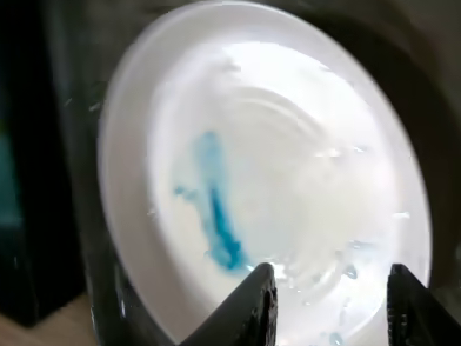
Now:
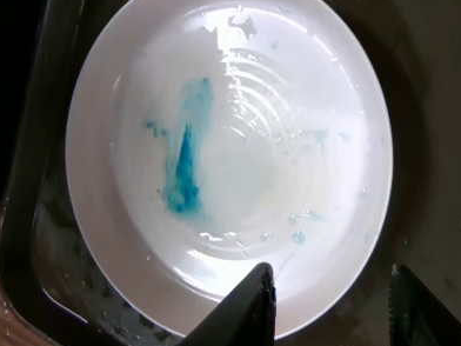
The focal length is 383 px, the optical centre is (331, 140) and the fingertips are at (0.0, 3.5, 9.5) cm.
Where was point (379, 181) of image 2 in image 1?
[414, 193]
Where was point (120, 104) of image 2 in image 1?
[148, 177]
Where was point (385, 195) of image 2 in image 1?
[423, 207]
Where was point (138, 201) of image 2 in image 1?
[192, 268]
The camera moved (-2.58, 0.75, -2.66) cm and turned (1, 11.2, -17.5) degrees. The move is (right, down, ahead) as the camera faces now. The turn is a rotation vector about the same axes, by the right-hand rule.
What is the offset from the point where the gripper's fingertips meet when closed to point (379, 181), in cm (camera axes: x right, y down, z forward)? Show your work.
Match in image 1: (414, 193)
Lens distortion: small
Without the rotation = (414, 193) rotated by (-1, -11.2, 17.5) degrees = (319, 210)
Shift in x = 319 − 379 = -60 px
Pixels from centre = 319 − 331 = -12 px
Depth = (focal length × move right − pixels from centre × move ahead) ÷ shift = (383 × (-2.58) − (-12) × (-2.66)) ÷ (-60) = (-988.14 − 31.92) ÷ (-60) = -1020.06 ÷ (-60) = 17.0 cm
Right of the camera = (x − centre x) × depth ÷ focal length = (379 − 331) × 17.0 ÷ 383 = 2.1 cm
Down from the camera = (y − centre y) × depth ÷ focal length = (181 − 140) × 17.0 ÷ 383 = 1.8 cm
From the fingertips = (right, down, depth) − fingertips = (2.1, 1.8, 17.0) − (0.0, 3.5, 9.5) = (2.1, -1.7, 7.5) cm
Would the fingertips close on that exact spot? no
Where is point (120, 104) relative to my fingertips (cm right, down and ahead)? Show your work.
Match in image 1: (148, 177)
Lens distortion: small
Without the rotation = (148, 177) rotated by (-1, -11.2, 17.5) degrees = (42, 112)
Shift in x = 42 − 120 = -78 px
Pixels from centre = 42 − 331 = -289 px
Depth = (focal length × move right − pixels from centre × move ahead) ÷ shift = (383 × (-2.58) − (-289) × (-2.66)) ÷ (-78) = (-988.14 − 768.74) ÷ (-78) = -1756.88 ÷ (-78) = 22.5 cm
Right of the camera ≈ -12.5 cm
Down from the camera ≈ -2.2 cm
From the fingertips = (right, down, depth) − fingertips = (-12.5, -2.2, 22.5) − (0.0, 3.5, 9.5) = (-12.5, -5.7, 13.0) cm
Would the fingertips close on that exact spot? no
